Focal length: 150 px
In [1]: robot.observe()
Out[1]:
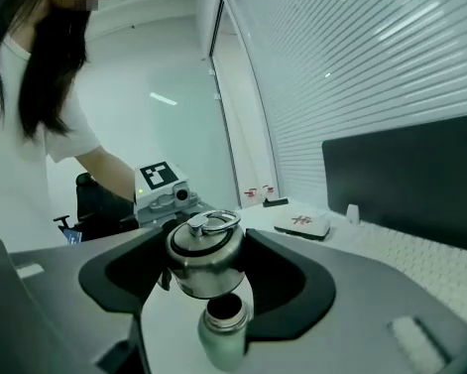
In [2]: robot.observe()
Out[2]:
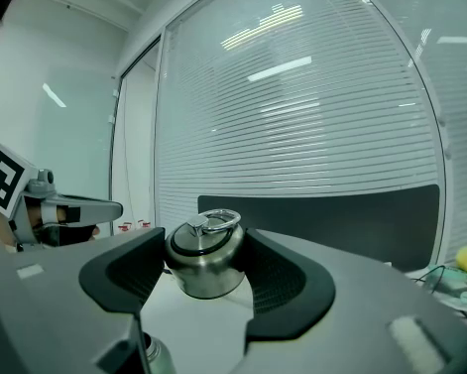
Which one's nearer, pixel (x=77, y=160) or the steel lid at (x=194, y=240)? The steel lid at (x=194, y=240) is closer to the camera.
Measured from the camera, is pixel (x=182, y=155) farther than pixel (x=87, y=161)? no
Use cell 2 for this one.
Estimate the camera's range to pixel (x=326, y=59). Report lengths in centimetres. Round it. About 35 centimetres from the camera.
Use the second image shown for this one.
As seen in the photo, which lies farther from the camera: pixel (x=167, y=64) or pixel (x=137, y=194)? Pixel (x=137, y=194) is more distant.
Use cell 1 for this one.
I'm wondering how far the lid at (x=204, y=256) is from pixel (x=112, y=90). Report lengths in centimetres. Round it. My estimate is 218 centimetres.
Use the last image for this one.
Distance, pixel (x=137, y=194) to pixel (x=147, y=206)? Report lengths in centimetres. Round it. Just about 22 centimetres.
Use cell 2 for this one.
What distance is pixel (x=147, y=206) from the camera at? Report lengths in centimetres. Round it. Approximately 179 centimetres.
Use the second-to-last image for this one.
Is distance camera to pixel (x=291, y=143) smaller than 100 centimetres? yes
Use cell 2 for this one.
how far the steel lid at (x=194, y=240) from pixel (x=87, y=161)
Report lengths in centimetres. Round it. About 168 centimetres apart.
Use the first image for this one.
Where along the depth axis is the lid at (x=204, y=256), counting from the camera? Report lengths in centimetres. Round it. Close to 9 centimetres.
